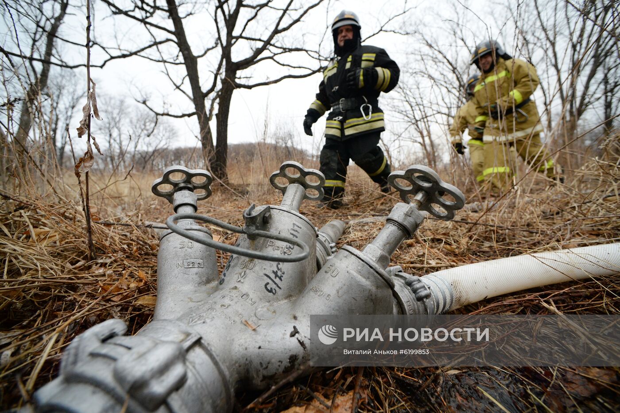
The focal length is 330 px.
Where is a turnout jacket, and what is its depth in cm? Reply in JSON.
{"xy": [361, 95], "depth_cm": 310.6}
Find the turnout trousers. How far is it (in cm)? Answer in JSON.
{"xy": [507, 162], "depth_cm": 348.3}
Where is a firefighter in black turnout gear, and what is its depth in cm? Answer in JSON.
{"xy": [352, 109], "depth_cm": 306.9}
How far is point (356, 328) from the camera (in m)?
1.17
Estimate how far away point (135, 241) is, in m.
1.81
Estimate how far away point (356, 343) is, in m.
1.18
